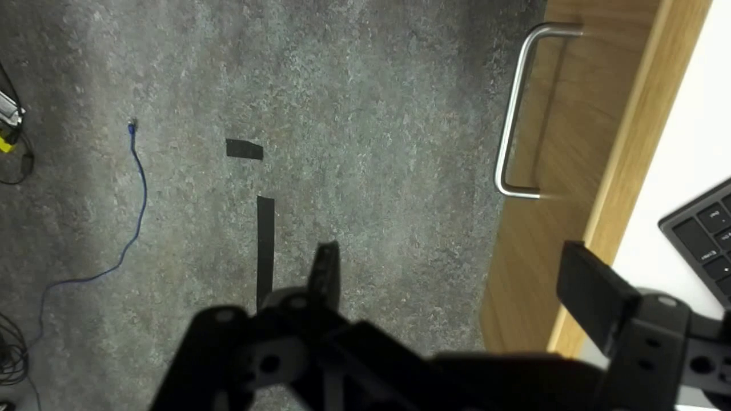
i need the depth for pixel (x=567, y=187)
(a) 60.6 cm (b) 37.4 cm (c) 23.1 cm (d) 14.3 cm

c

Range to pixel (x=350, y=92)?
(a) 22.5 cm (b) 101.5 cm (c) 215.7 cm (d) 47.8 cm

b

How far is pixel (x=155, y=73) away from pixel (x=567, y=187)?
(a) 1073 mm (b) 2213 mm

a

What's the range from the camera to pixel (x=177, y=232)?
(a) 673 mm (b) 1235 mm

b

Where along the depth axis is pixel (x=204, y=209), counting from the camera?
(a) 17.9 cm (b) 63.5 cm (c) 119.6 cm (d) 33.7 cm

c

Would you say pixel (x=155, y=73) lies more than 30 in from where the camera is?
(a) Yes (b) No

a

